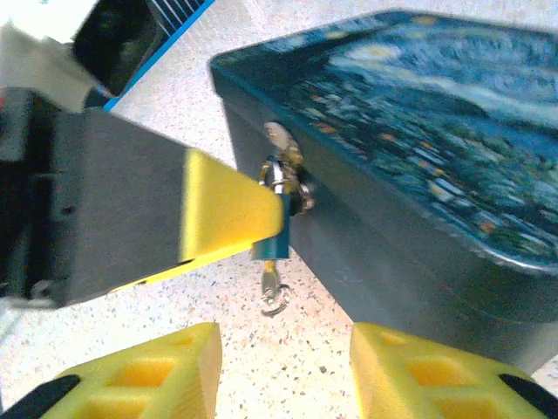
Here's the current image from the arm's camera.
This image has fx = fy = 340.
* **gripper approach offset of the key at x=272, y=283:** 0.035m
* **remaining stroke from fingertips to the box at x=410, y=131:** 0.039m
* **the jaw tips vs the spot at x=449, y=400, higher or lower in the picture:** Higher
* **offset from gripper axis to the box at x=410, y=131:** Right by 0.039m; up by 0.048m
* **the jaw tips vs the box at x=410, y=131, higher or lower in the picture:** Lower
